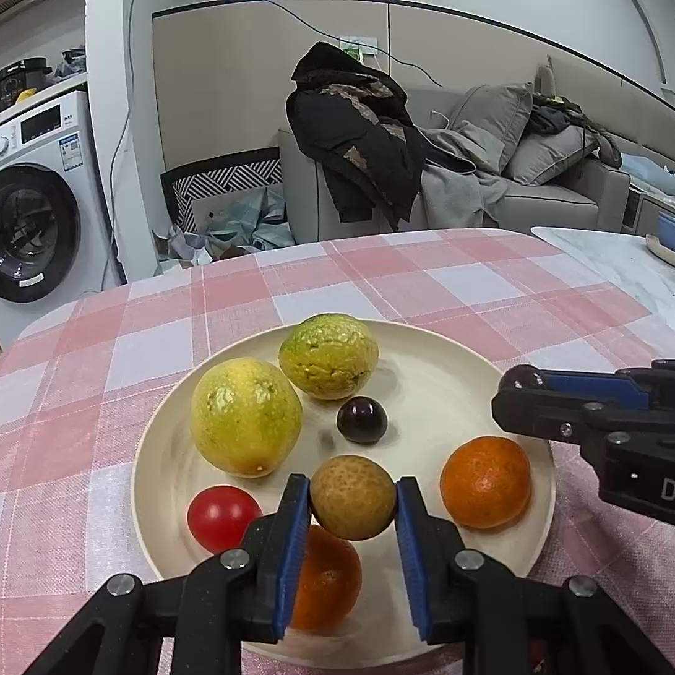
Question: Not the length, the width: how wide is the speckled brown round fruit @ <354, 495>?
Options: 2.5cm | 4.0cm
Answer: 2.5cm

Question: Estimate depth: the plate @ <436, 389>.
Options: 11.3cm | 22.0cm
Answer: 22.0cm

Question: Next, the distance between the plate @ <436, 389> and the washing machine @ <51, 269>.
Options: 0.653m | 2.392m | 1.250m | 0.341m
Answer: 1.250m

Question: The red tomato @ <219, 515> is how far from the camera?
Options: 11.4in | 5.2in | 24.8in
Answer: 5.2in

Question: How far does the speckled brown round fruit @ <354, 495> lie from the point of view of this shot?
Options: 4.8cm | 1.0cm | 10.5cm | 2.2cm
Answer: 10.5cm

